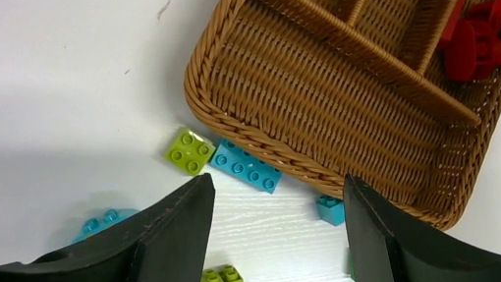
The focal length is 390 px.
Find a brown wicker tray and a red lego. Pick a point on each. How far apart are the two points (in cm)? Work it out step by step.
Brown wicker tray: pixel (320, 87), depth ≈ 37.4 cm
Red lego: pixel (479, 47), depth ≈ 40.1 cm
Offset across the image ≈ 17.5 cm
Depth offset = 40.1 − 37.4 = 2.7 cm
Straight-line distance = √(offset across the image² + depth offset²) = √(17.5² + 2.7²) = 17.7 cm
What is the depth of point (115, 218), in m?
0.290
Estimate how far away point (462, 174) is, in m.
0.384
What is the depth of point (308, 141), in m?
0.369
